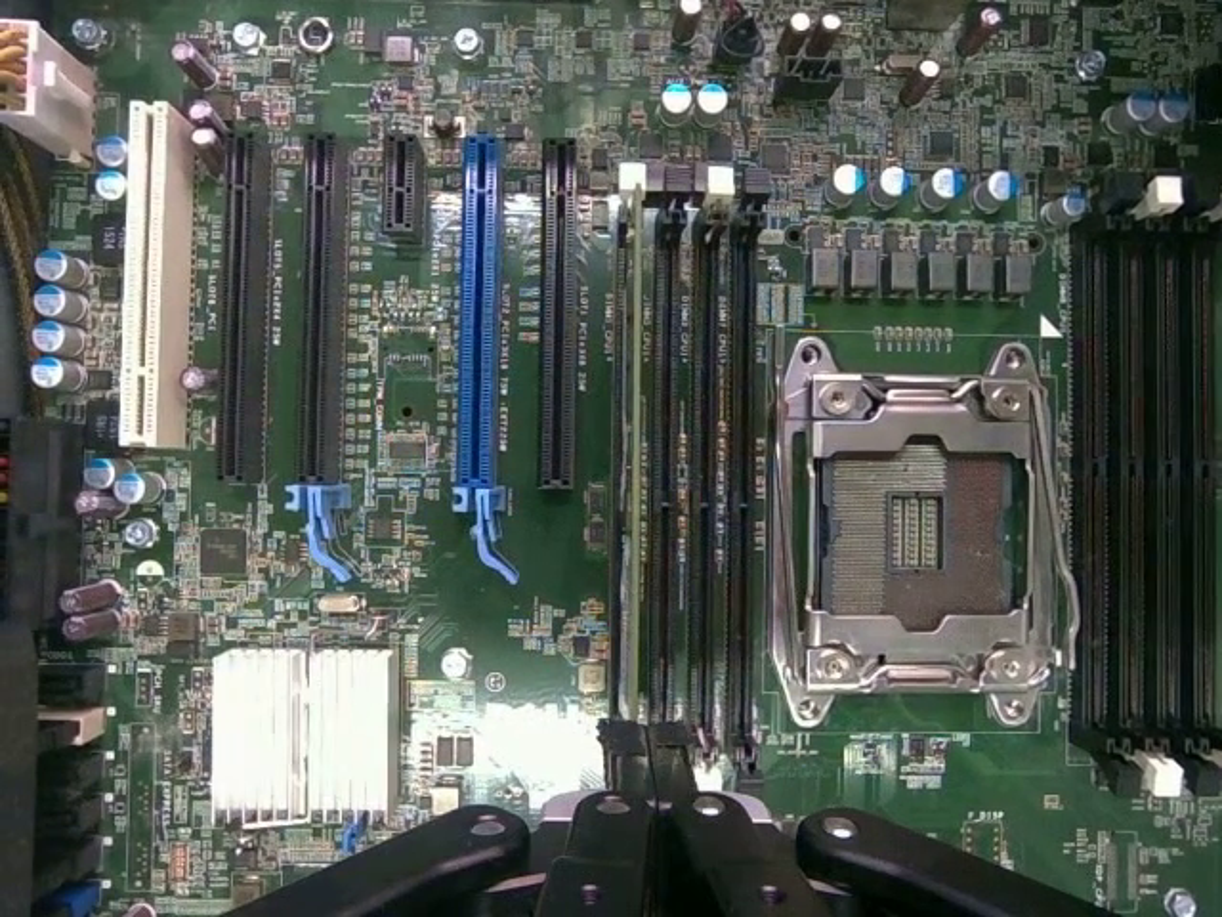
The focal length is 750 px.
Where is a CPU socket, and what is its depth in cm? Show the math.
Pixel: (913, 530)
Edges: (922, 689), (925, 376)
Size in pixels = sqrt((925 - 922)^2 + (689 - 376)^2) = 313 px
Real size: about 8.3 cm
Depth = focal length * real size / size in pixels = 750 * 8.3 / 313 = 19.9 cm
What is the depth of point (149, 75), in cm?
20.0
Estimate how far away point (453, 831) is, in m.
0.088
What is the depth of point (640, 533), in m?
0.198
